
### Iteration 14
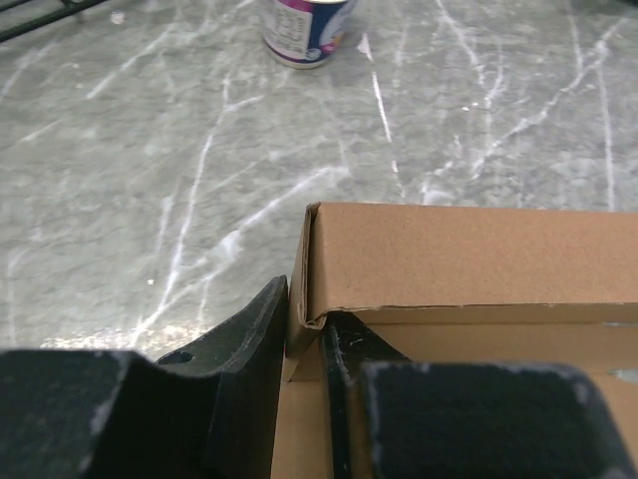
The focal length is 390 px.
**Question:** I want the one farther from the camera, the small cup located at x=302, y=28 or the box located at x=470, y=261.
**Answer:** The small cup

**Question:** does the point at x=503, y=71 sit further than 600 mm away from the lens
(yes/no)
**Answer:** No


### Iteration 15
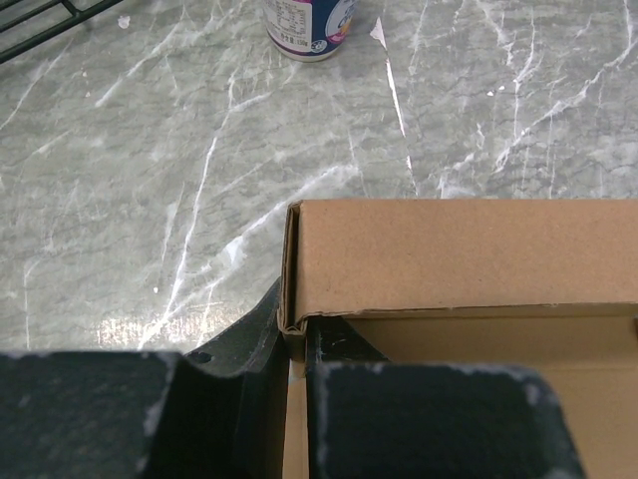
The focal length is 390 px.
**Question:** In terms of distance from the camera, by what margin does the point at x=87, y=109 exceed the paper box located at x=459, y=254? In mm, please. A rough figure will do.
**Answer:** 126 mm

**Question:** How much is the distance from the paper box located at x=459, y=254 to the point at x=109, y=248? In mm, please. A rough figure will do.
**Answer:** 189 mm


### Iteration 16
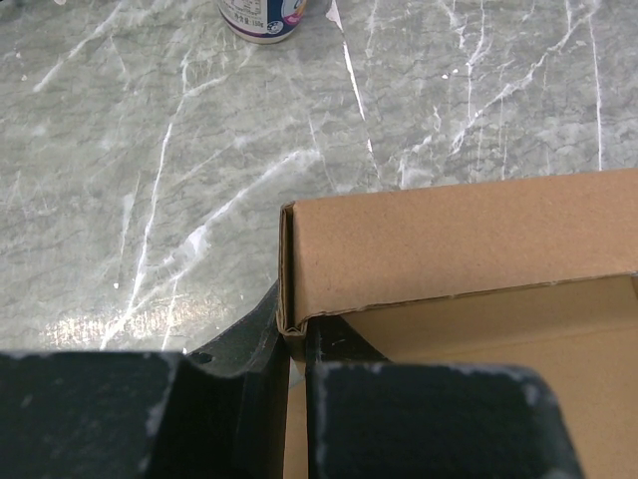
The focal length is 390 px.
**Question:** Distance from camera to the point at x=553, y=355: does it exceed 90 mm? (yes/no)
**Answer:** Yes


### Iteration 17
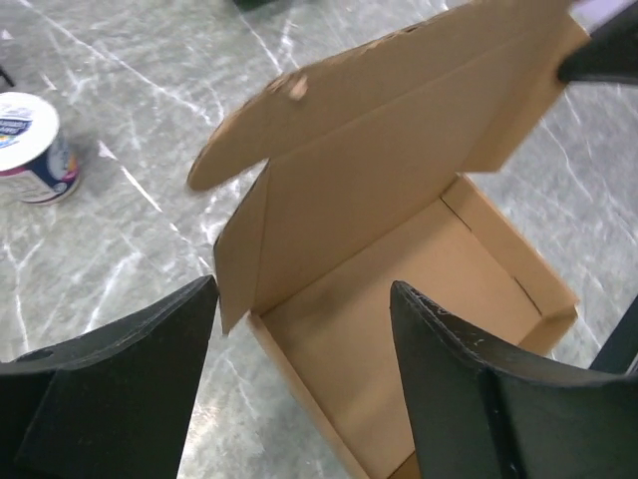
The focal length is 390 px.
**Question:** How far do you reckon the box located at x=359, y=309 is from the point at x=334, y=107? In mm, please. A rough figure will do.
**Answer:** 185 mm

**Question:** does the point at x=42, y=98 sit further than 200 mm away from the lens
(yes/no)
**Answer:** Yes

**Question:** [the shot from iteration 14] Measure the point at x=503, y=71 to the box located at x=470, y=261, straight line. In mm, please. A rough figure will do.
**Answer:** 283 mm

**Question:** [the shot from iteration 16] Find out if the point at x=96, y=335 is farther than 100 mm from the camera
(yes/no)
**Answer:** Yes


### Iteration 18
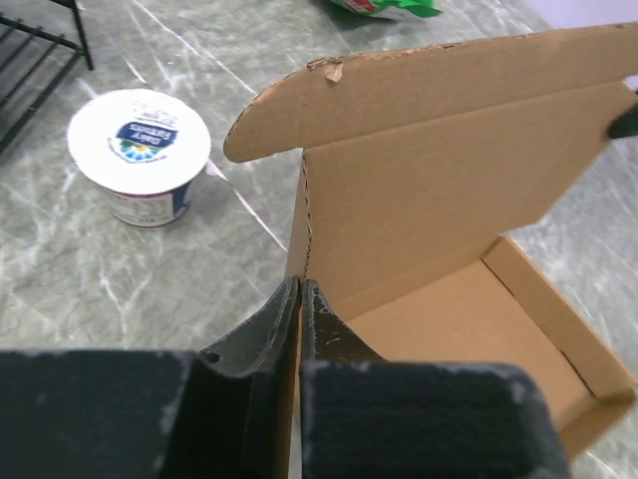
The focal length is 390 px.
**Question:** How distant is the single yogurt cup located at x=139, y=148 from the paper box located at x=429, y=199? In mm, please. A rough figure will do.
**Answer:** 160 mm

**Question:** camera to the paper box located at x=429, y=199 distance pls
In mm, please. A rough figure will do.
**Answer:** 198 mm


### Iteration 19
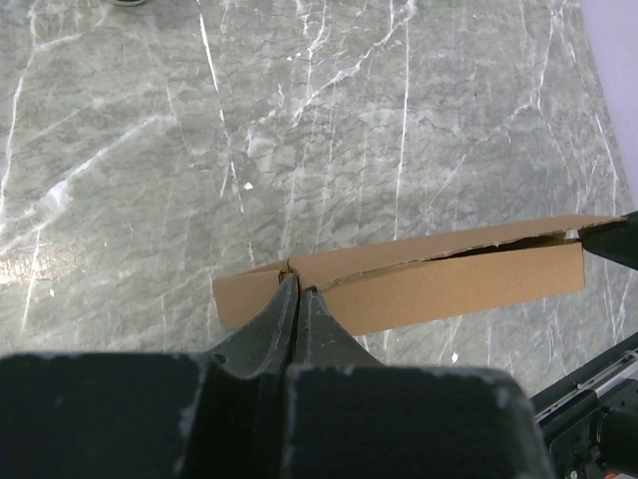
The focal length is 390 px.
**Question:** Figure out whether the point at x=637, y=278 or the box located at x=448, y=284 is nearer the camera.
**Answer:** The box located at x=448, y=284

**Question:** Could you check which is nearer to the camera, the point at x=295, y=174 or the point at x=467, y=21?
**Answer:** The point at x=295, y=174

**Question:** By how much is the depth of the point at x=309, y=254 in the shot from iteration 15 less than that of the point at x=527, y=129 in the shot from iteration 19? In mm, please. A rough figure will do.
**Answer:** 360 mm

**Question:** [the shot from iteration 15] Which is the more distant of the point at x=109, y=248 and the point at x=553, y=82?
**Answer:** The point at x=553, y=82

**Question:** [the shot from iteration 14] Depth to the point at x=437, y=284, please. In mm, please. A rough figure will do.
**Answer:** 97 mm

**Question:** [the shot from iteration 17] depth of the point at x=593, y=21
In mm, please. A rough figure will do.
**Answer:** 520 mm

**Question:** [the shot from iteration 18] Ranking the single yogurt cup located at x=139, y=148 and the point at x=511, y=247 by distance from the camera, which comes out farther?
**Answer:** The point at x=511, y=247

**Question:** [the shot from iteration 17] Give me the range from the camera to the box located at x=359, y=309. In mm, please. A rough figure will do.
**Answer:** 286 mm

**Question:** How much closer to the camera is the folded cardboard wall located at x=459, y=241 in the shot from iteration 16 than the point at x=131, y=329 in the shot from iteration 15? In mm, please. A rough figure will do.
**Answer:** 83 mm

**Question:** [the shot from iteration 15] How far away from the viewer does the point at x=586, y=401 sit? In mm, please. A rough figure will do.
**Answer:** 210 mm

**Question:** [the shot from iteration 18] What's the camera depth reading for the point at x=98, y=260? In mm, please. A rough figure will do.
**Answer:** 242 mm

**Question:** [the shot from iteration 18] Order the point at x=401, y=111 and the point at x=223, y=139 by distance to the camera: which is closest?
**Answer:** The point at x=401, y=111

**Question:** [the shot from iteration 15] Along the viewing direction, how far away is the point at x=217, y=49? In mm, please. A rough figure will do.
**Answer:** 264 mm

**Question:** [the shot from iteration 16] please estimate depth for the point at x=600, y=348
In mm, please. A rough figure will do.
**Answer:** 231 mm

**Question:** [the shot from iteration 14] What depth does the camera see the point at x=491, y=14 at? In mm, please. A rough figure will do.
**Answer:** 341 mm

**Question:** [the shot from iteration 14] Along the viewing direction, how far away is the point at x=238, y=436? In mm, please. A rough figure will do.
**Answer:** 64 mm

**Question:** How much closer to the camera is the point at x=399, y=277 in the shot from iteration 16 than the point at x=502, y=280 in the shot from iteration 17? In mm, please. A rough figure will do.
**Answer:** 202 mm

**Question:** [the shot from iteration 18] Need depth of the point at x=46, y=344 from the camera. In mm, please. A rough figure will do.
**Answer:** 214 mm

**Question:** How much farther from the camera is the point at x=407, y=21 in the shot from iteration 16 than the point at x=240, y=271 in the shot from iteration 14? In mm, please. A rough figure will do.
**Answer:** 65 mm

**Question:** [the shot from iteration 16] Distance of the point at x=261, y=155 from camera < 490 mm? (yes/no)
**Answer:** Yes

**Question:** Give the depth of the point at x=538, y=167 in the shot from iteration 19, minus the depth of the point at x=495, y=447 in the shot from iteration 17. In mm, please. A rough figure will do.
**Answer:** 410 mm

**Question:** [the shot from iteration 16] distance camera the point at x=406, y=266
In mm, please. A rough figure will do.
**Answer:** 118 mm

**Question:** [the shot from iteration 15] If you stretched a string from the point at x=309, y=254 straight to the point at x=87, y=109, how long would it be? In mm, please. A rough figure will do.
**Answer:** 210 mm

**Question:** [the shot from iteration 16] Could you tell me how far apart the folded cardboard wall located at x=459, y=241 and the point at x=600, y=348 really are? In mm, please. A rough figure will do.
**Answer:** 178 mm

